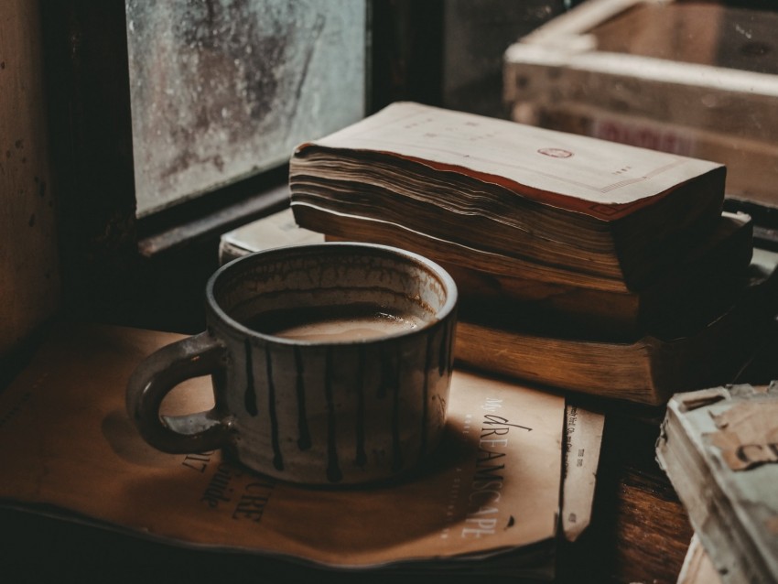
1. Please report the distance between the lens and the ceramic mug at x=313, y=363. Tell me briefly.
17.2 inches, roughly.
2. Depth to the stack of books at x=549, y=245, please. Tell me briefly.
It's about 20.0 inches away.
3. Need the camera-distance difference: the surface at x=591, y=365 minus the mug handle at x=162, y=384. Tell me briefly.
It's 2.9 inches deeper.
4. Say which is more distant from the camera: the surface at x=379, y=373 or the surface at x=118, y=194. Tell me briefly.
The surface at x=118, y=194 is farther.
